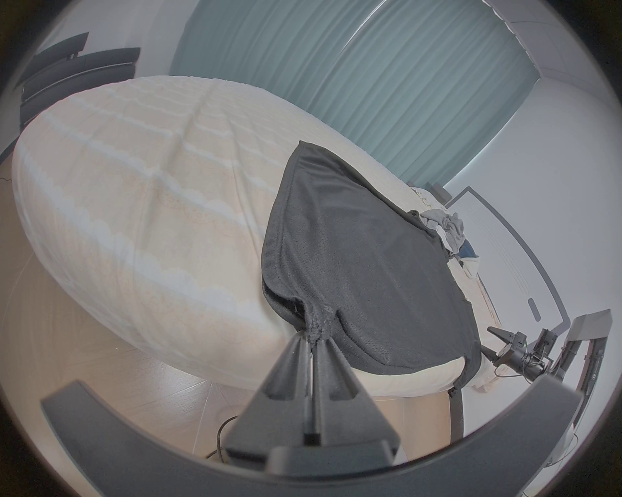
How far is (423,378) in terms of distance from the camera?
169mm

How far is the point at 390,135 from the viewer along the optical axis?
51.60 inches

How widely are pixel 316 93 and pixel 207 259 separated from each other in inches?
67.61

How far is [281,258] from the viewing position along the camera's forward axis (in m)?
0.14

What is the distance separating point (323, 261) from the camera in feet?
0.55

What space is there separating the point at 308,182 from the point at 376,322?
207mm

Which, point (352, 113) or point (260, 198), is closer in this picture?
point (260, 198)

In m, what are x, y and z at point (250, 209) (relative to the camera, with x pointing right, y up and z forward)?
(-0.059, 0.039, 0.158)

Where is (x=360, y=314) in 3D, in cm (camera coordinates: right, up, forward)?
(4.8, -6.4, 15.2)

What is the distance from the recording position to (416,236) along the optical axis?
40.3 cm

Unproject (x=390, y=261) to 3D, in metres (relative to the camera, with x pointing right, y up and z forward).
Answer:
(0.124, -0.020, 0.245)

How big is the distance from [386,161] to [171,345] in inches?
75.37

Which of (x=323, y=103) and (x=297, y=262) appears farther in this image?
(x=323, y=103)

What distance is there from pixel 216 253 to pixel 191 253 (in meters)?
0.02

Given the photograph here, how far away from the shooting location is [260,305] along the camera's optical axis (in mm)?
114

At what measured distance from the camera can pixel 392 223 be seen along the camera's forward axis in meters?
0.35

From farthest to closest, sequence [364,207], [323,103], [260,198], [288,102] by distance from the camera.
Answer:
[323,103], [288,102], [364,207], [260,198]

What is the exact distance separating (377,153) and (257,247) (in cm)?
176.3

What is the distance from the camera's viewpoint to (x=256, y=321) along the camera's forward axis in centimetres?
10.8

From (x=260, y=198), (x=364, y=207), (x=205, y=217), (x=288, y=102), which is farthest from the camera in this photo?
(x=288, y=102)

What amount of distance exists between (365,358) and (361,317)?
1.49 inches

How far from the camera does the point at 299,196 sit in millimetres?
209

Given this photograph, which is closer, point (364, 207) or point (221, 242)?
point (221, 242)
